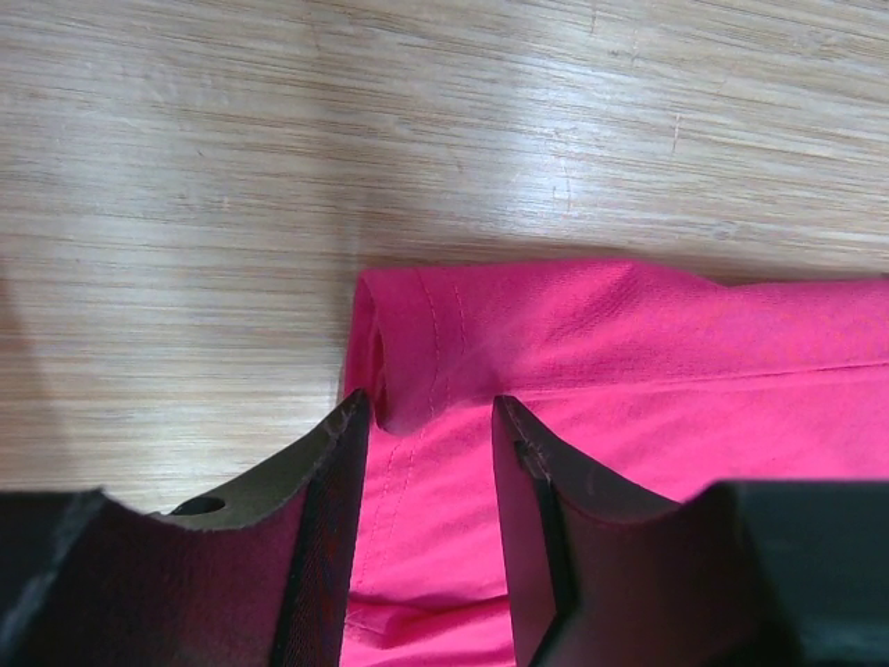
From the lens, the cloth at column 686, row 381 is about 6.6 inches away.
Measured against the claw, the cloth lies right.
